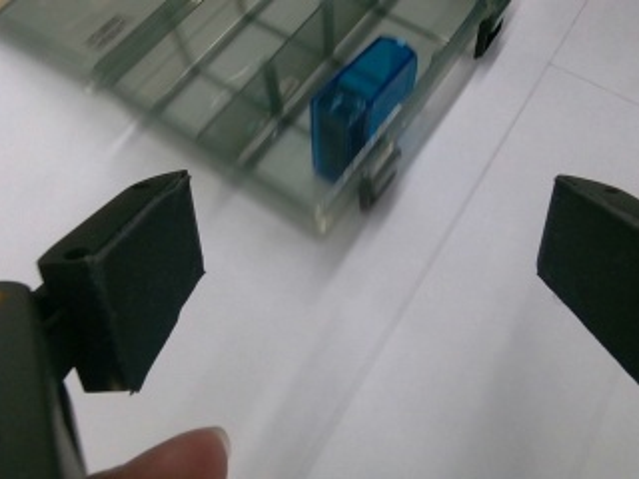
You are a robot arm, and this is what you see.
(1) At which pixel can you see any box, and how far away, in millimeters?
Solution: [218, 80], 246 mm
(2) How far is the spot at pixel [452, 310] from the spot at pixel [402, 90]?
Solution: 102 mm
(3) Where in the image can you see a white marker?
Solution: There isn't a white marker in this view.
